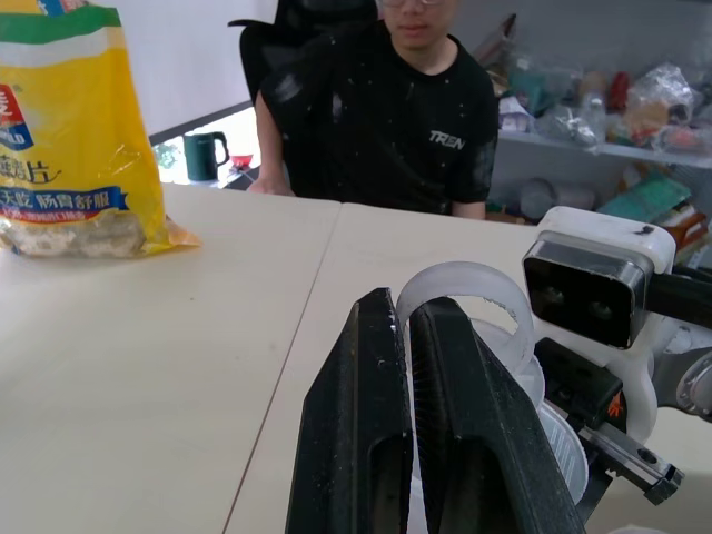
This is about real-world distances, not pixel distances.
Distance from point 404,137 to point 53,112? approximately 65.7 centimeters
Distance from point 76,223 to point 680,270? approximately 48.6 centimeters
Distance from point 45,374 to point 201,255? approximately 21.0 centimeters
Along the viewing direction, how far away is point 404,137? approximately 90.8 centimeters
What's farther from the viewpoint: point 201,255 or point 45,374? point 201,255
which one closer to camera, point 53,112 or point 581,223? point 581,223
